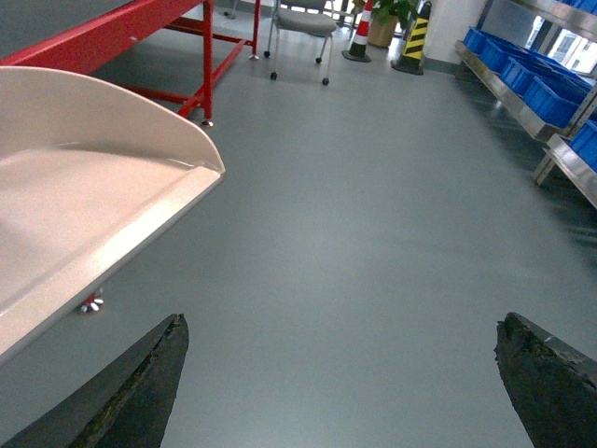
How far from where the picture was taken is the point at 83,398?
2.72 inches

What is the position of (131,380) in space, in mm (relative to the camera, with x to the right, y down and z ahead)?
(-34, 29, 73)

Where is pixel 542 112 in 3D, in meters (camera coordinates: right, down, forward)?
(1.504, -0.752, 2.351)

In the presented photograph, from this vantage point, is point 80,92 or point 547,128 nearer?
point 80,92

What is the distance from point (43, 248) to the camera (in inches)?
9.07

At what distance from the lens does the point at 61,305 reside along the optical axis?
199 millimetres

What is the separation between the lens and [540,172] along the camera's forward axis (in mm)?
2449

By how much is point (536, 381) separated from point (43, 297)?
0.729 ft

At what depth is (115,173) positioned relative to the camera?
11.12 inches

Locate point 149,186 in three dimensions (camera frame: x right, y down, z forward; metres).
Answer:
(-0.115, -0.034, 0.279)

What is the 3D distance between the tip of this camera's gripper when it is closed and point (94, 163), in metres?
0.260

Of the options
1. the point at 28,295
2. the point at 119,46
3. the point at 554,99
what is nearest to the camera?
the point at 28,295

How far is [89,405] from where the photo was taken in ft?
0.218

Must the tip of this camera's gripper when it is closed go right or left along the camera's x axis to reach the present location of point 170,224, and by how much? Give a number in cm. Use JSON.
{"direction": "left", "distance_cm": 10.4}

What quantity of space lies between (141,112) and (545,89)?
2.805 metres

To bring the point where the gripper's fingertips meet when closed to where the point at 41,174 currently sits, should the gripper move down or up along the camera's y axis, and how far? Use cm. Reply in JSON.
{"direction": "up", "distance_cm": 6.4}

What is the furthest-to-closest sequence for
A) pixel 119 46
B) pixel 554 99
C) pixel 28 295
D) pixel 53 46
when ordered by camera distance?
1. pixel 554 99
2. pixel 119 46
3. pixel 53 46
4. pixel 28 295

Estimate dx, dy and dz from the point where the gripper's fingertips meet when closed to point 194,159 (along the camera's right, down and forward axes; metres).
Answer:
(-0.096, -0.080, 0.196)

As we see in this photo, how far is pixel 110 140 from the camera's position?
293 mm

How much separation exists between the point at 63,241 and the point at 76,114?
0.352ft

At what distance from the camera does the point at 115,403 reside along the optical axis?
0.223 ft

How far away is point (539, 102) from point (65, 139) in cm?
282.3

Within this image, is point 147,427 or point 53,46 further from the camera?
point 53,46

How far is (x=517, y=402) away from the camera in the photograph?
0.090 metres

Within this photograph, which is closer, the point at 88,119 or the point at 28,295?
the point at 28,295

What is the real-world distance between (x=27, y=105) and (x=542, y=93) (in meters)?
2.857

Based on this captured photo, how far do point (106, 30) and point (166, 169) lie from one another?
1005 mm
